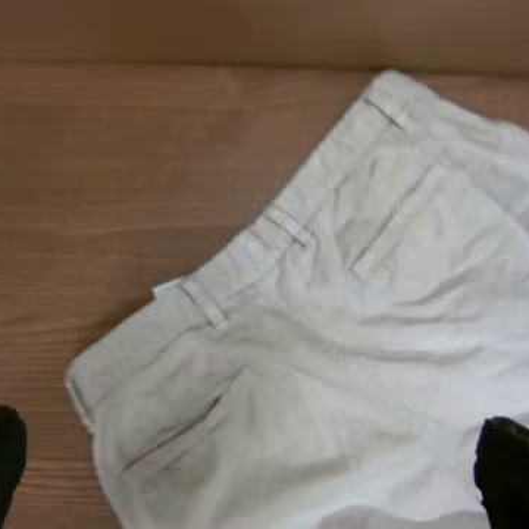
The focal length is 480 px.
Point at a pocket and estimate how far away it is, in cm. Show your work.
Position in the image: (194, 432)
Opposite edges: (133, 481), (248, 382)
Size in pixels = √((248 − 133)² + (481 − 382)²) = 152 px
Actual size ≈ 12.8 cm
Distance = focal length × actual size ÷ size in pixels = 480 × 12.8 ÷ 152 = 40.4 cm
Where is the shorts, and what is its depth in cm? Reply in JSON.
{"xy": [429, 300], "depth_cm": 43.8}
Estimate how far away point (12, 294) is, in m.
0.434
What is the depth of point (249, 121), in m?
0.467
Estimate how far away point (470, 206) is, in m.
0.455
